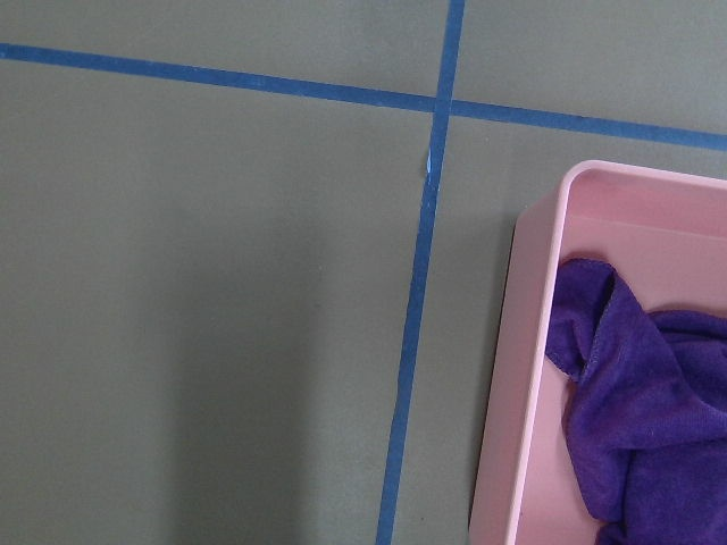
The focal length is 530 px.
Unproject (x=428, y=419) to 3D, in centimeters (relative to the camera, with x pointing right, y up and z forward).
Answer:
(4.1, -9.7, 34.1)

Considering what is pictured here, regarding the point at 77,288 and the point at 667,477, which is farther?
the point at 77,288

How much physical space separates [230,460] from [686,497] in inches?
10.97

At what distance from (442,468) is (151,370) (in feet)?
0.654

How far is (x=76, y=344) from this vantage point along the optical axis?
342mm

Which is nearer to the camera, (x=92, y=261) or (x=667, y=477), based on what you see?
(x=667, y=477)

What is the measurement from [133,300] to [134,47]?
16.4 centimetres

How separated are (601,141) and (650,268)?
0.286 feet

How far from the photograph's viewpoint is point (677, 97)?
337 mm

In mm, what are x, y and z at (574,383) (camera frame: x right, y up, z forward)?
(134, -72, 336)

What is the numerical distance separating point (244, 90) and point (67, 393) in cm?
22.9

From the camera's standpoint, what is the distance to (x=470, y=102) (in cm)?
33.8

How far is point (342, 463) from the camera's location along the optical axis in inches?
13.45

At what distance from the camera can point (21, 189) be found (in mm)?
341

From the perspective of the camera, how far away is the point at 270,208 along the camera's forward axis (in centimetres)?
34.0

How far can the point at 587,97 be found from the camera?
33.8cm

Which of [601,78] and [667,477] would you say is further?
[601,78]

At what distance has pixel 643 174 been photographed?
0.773ft

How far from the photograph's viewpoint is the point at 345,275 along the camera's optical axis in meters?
0.340

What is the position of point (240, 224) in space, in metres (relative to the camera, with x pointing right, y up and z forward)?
(-0.081, 0.030, 0.340)

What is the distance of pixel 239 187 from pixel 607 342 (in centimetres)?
24.8
